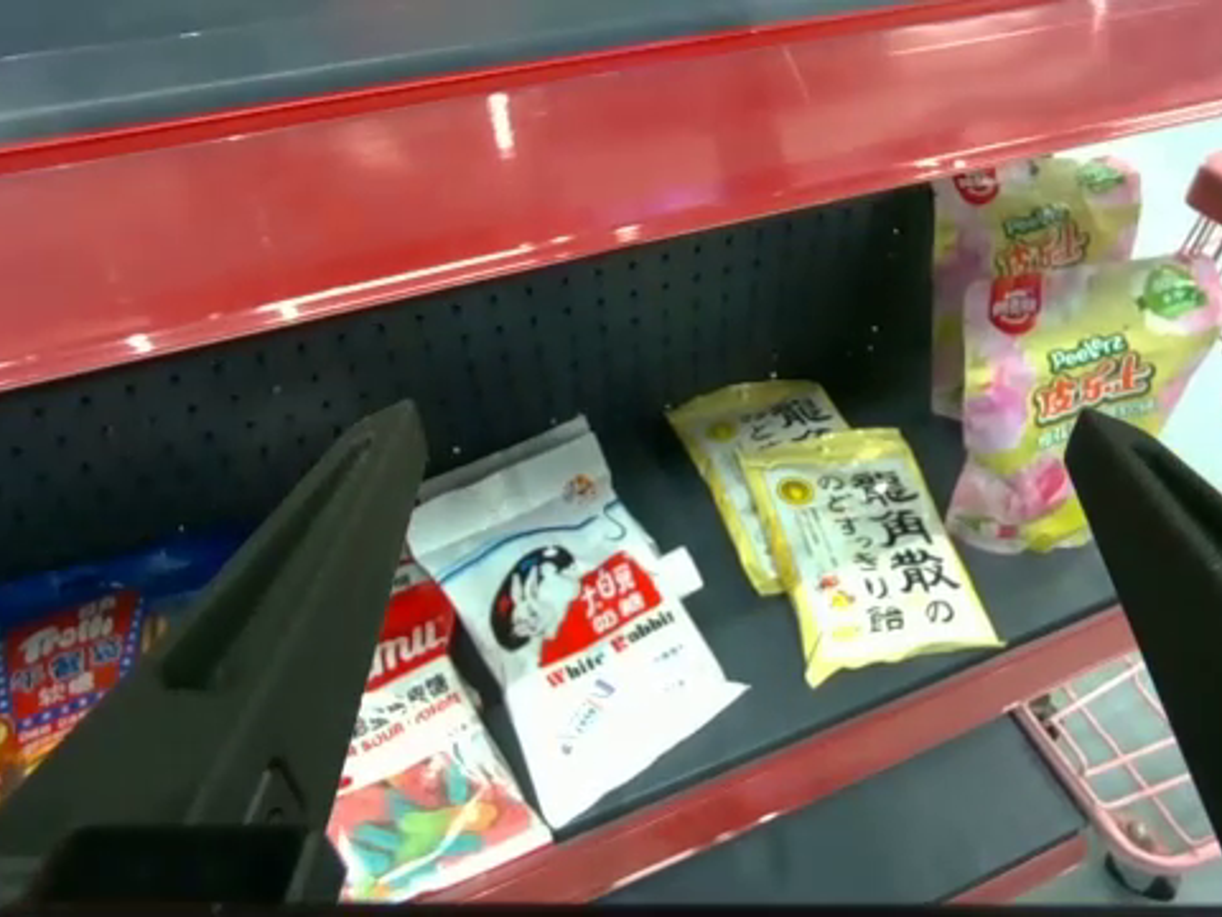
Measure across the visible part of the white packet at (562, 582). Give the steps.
True span ≈ 20.9 cm
Opposite edges: (506, 470), (653, 761)
Span in the image = √((653 - 506)² + (761 - 470)²) = 326 px
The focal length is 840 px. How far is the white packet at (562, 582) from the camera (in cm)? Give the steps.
Distance = focal length × true span / span in the image = 840 × 20.9 / 326 = 53.9 cm
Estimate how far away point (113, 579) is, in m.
0.531
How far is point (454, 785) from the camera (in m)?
0.460
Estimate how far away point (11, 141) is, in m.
0.151
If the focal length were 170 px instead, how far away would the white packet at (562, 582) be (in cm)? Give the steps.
Distance = focal length × true span / span in the image = 170 × 20.9 / 326 = 10.9 cm
